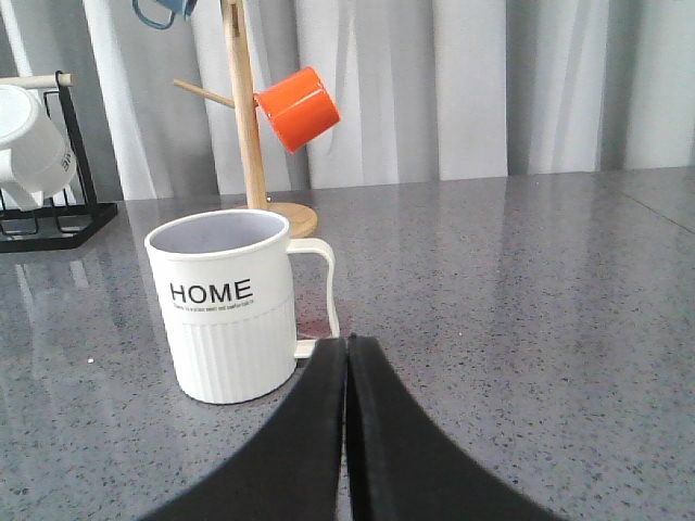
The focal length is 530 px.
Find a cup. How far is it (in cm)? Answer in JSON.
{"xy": [220, 263], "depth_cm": 28.4}
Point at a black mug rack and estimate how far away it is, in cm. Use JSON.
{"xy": [54, 227], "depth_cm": 64.2}
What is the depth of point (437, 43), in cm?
70.5
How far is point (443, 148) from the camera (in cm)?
75.5
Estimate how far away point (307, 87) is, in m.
0.557
